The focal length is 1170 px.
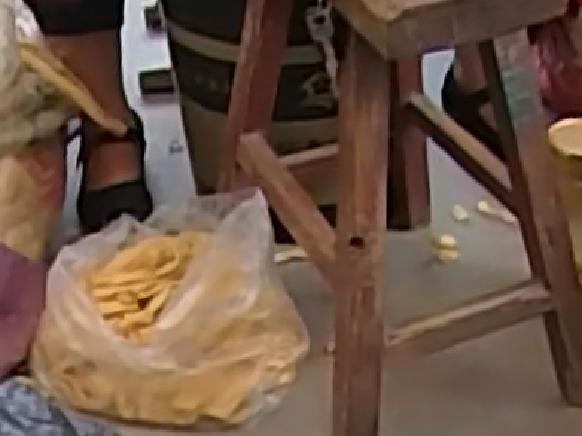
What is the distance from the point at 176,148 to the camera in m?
1.497

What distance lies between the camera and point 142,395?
107.4cm

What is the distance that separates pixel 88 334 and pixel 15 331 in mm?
135

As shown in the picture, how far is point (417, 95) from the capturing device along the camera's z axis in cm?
118.1

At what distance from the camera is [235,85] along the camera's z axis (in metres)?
1.164

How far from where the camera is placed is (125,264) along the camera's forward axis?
1.162 metres

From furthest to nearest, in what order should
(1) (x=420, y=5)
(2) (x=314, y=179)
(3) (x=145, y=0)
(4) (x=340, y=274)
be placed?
1. (3) (x=145, y=0)
2. (2) (x=314, y=179)
3. (4) (x=340, y=274)
4. (1) (x=420, y=5)

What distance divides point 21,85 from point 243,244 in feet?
1.038

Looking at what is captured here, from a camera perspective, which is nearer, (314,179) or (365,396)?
(365,396)

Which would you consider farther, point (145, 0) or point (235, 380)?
point (145, 0)

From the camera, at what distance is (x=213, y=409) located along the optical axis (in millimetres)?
1071

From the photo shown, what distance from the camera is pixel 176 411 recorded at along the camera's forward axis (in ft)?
3.516

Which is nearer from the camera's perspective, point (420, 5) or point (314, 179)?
point (420, 5)

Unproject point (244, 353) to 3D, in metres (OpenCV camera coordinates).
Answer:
(-0.043, 0.126, 1.089)

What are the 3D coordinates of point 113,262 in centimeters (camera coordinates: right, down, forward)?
(-17.4, 4.4, 116.3)

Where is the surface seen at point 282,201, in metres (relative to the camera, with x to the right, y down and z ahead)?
(-0.008, -0.016, 1.123)

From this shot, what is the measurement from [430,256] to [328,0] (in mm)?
490

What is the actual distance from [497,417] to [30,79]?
608 mm

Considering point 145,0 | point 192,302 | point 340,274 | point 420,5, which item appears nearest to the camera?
point 420,5

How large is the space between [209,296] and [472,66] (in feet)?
1.809

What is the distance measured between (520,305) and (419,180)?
0.331 m

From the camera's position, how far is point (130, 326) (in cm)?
110.1

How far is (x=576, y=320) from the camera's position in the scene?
1039 millimetres
